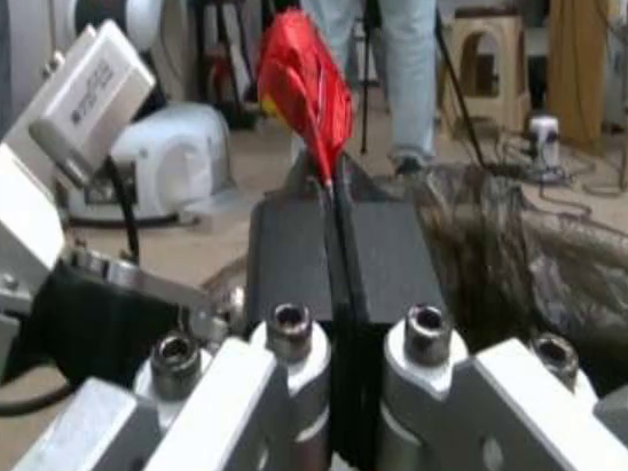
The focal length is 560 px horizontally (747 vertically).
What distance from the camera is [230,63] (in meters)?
2.563

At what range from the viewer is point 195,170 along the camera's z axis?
156.1 centimetres

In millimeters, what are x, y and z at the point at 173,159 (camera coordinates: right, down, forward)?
(-390, -159, 1525)

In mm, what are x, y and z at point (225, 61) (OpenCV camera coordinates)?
(-410, -606, 2525)

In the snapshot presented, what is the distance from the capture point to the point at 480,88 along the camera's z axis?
2391 millimetres

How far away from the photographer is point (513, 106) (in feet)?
7.388

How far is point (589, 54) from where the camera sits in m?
2.056

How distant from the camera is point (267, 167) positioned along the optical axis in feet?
7.041

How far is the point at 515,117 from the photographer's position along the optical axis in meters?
2.288

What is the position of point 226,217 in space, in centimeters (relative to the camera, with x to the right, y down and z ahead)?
(-25.7, -4.1, 162.4)

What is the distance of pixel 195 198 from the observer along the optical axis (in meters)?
1.583

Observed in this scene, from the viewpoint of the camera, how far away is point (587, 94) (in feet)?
6.933
